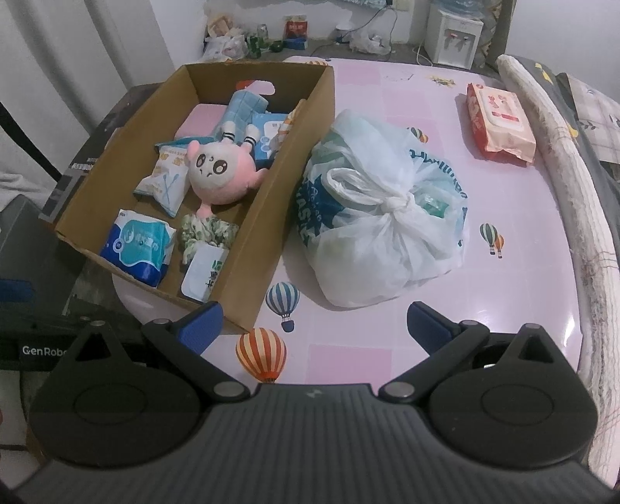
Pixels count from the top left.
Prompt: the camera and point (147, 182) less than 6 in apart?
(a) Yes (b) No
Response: (b) No

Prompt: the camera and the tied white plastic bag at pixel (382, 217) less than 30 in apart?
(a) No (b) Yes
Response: (b) Yes

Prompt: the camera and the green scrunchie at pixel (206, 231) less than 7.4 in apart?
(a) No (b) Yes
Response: (a) No

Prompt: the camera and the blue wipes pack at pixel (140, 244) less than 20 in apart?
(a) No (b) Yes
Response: (b) Yes

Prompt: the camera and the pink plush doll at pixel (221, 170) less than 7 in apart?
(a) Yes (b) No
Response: (b) No

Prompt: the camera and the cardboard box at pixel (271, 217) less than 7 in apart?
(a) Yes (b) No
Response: (b) No

